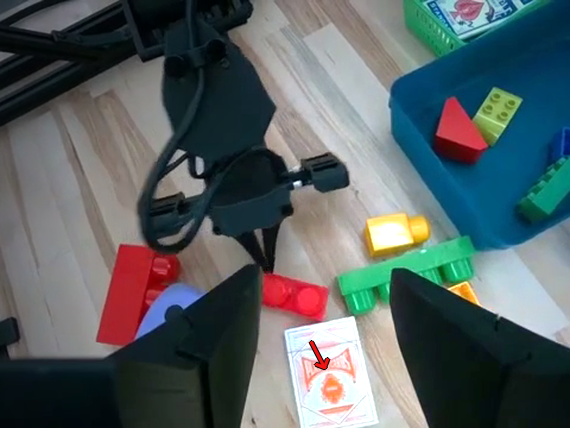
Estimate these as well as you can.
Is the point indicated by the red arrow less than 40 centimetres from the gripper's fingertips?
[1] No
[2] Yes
[2]
